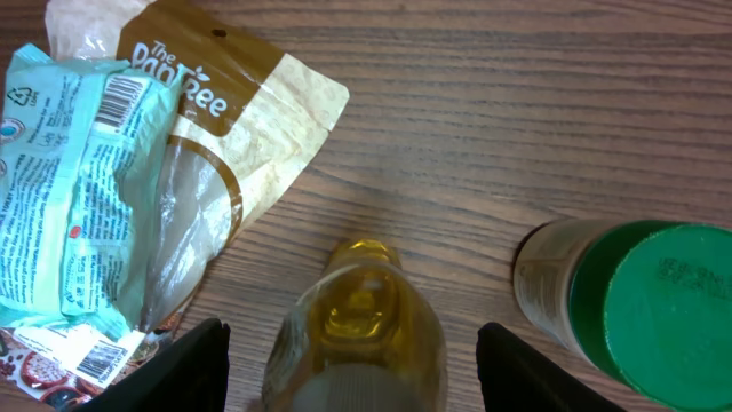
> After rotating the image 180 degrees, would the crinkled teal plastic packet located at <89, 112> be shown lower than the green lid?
Yes
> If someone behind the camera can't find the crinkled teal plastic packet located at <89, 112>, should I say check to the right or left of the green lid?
Left
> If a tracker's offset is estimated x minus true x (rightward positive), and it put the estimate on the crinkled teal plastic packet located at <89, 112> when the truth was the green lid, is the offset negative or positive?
Negative
